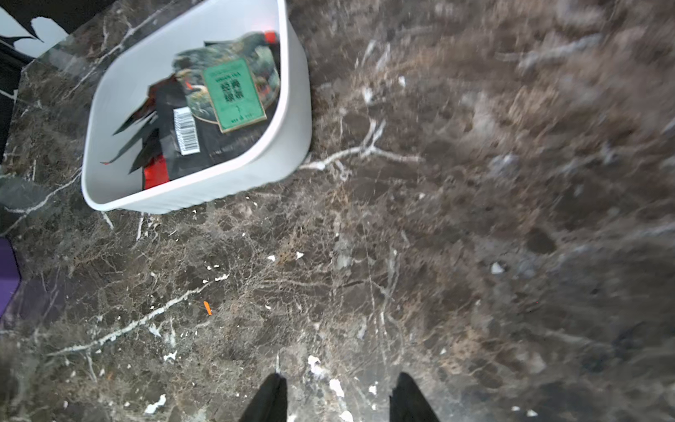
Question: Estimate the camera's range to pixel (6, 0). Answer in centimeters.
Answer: 49 cm

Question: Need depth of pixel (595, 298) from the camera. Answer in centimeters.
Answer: 16 cm

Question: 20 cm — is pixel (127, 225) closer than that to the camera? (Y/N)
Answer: N

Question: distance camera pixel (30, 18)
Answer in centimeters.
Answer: 52 cm

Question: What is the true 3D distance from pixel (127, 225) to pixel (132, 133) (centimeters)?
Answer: 10 cm

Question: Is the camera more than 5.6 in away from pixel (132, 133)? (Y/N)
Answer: Y

